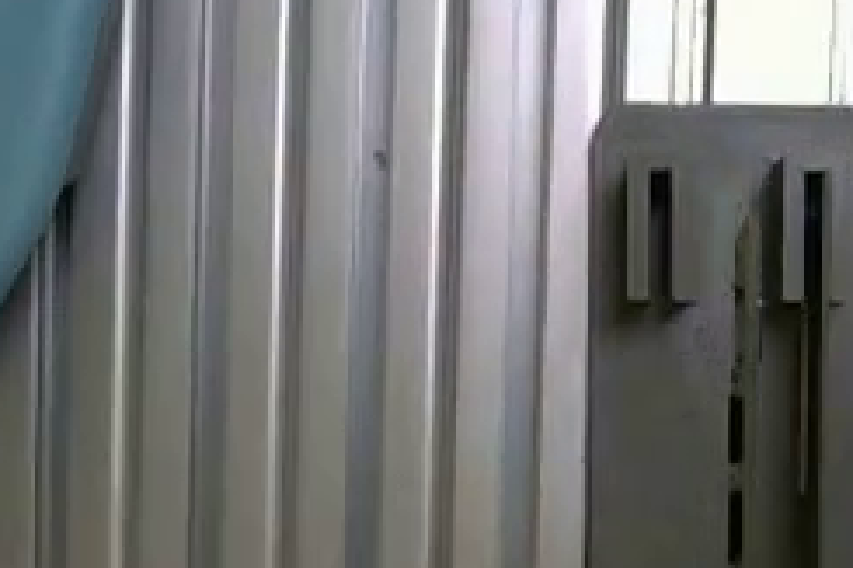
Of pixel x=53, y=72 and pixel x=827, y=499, pixel x=827, y=499 is lower.
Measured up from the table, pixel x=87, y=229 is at 0.0 cm.
